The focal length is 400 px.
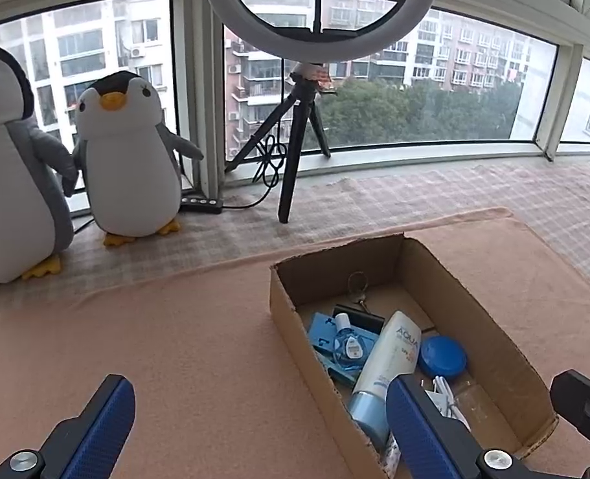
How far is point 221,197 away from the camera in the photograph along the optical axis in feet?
1.92

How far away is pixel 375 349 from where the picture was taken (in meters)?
0.33

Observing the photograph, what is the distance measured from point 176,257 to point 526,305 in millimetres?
443

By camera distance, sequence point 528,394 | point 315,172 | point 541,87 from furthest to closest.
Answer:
point 541,87 > point 315,172 > point 528,394

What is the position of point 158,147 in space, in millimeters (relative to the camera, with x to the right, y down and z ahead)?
(-159, -111, 444)

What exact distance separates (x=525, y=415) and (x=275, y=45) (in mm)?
462

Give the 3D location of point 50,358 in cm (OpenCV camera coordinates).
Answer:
(-24.0, 11.4, 32.6)

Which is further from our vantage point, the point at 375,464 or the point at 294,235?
the point at 294,235

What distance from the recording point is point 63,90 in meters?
0.45

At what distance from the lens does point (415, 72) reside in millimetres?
675

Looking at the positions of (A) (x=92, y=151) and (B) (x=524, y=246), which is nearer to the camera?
(A) (x=92, y=151)

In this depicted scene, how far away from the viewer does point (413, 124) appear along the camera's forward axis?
744 mm

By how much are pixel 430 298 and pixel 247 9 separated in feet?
1.22

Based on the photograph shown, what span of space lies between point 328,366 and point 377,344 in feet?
0.16

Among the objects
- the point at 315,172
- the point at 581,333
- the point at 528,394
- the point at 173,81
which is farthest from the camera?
the point at 315,172

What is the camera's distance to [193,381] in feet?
1.08

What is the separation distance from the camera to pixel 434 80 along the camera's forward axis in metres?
0.70

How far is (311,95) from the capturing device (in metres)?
0.51

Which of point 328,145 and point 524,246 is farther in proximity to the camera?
point 328,145

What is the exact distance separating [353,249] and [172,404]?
0.23 metres

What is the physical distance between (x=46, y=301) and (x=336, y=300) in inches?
12.86

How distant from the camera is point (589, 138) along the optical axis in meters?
1.06

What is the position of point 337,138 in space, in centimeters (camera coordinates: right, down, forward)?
(7.7, -18.1, 69.4)
